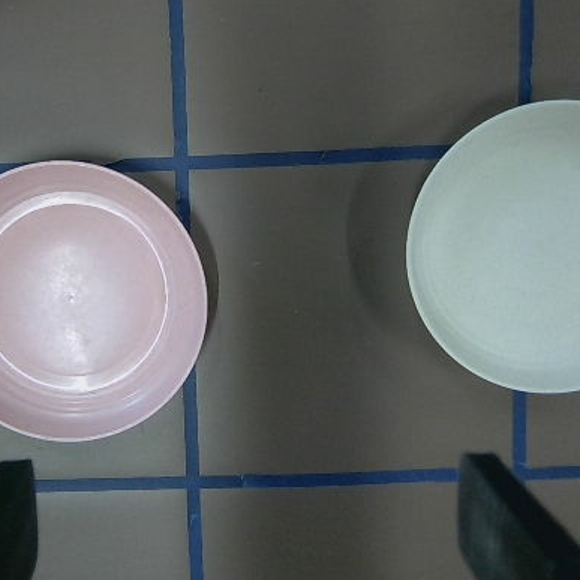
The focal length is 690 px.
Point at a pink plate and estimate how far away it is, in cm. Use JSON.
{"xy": [66, 294], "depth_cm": 51.3}
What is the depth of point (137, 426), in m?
0.53
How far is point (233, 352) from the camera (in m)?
0.52
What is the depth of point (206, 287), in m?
0.51
